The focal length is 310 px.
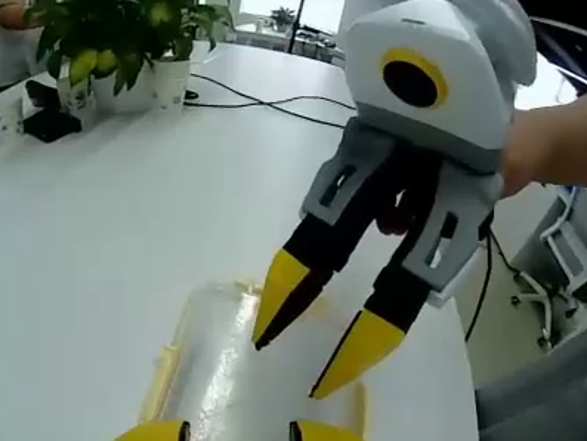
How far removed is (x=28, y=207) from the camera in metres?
0.28

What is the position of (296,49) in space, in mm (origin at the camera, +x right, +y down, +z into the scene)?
(108, -1868, 3052)

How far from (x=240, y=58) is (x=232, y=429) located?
4.232 feet

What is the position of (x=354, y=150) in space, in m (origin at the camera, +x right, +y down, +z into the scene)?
(0.033, -0.038, 0.163)

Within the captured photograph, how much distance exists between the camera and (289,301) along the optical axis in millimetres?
146

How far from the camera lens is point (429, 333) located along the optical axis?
0.29 m

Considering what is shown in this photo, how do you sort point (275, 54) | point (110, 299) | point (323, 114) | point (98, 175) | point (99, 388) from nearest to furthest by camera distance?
point (99, 388) < point (110, 299) < point (98, 175) < point (323, 114) < point (275, 54)

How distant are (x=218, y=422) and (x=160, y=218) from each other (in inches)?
8.78

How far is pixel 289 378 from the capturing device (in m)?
0.22

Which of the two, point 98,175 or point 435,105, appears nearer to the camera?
point 435,105

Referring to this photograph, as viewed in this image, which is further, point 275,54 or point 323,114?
point 275,54

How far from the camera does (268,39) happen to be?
9.799ft

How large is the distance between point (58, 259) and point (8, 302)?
0.07 metres

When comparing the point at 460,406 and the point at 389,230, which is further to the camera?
the point at 460,406

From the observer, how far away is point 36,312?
19.1cm

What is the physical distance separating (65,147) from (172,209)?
261mm

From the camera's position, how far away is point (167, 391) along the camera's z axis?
184 millimetres

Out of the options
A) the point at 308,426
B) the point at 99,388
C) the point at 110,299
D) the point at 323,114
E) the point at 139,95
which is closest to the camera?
the point at 308,426

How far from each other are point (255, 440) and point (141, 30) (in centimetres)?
58.6

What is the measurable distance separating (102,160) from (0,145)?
0.27m

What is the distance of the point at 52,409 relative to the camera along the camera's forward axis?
14.0 centimetres

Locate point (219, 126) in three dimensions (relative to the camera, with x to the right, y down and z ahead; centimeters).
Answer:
(-12.8, -17.5, 54.4)

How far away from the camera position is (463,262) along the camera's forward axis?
0.395ft
